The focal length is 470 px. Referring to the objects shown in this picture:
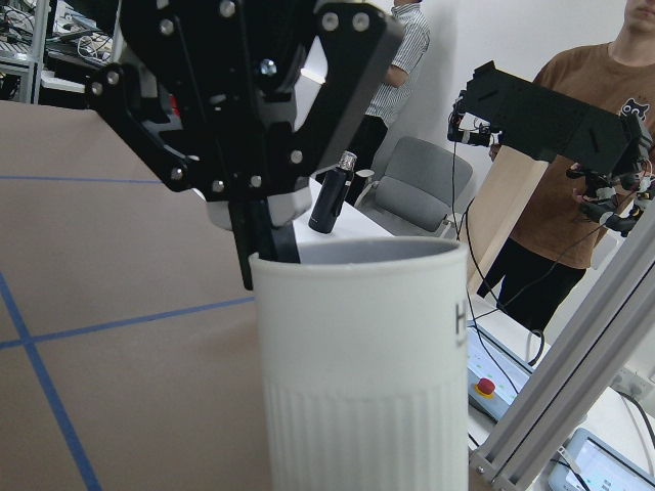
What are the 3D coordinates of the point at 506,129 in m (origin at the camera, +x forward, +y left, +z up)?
(1.141, -0.427, 0.276)

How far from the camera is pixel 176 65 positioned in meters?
0.182

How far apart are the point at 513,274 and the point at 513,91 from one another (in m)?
0.663

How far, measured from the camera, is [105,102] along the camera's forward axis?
200mm

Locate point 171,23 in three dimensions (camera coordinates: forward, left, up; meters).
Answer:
(0.177, 0.059, 0.083)

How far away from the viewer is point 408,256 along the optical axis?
23.2cm

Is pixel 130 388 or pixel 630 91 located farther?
pixel 630 91

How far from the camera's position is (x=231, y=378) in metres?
0.563

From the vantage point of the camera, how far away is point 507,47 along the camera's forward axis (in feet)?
7.943

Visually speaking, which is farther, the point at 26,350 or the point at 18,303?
the point at 18,303

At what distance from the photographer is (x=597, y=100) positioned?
4.670ft

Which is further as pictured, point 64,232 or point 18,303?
point 64,232

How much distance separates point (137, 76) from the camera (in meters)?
0.198

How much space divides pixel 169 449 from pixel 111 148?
31.08 inches

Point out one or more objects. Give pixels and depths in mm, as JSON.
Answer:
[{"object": "table", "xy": [123, 256], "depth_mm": 707}]

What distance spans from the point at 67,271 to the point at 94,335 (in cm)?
13.2

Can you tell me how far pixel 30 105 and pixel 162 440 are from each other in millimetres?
979

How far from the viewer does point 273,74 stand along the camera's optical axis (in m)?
0.177
